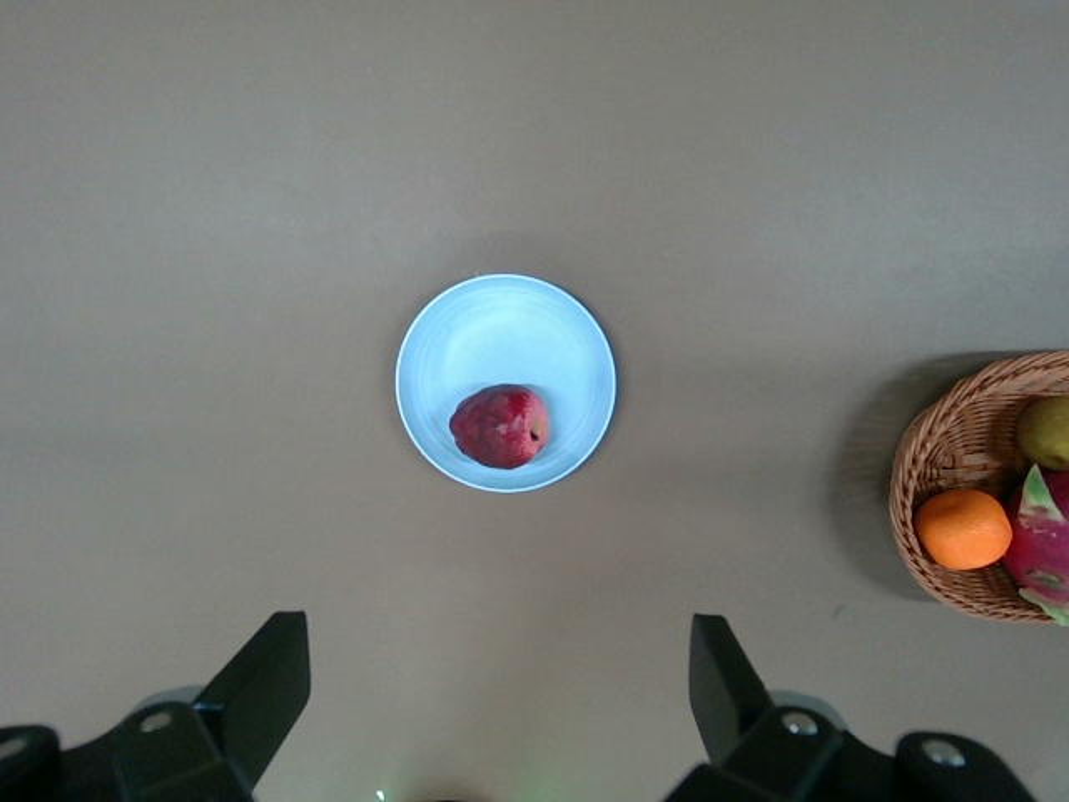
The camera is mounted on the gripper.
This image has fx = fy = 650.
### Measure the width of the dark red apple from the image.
0.085 metres.

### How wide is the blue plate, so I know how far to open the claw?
0.198 metres.

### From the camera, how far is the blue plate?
0.593 metres.

